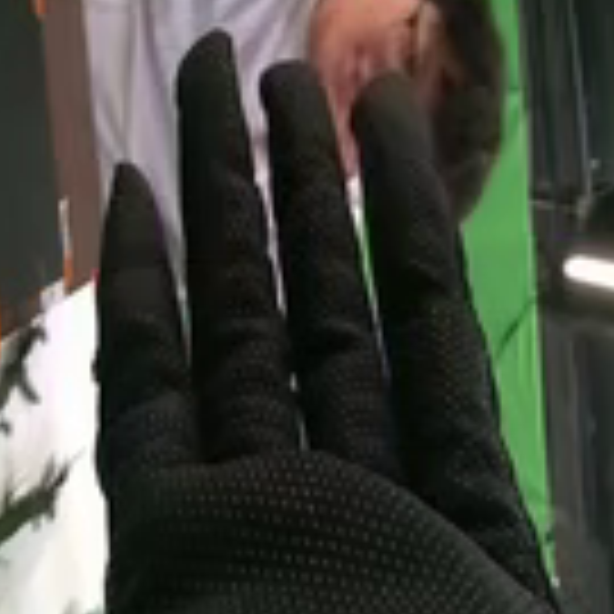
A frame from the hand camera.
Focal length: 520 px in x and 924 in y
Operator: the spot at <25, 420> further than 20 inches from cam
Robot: No
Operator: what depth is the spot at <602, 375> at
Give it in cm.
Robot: 176.8
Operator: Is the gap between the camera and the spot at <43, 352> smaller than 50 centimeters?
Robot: Yes
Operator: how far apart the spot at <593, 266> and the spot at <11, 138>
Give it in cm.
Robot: 181.2
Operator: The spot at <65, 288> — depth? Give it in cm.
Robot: 34.9
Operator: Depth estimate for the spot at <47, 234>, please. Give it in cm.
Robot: 32.5
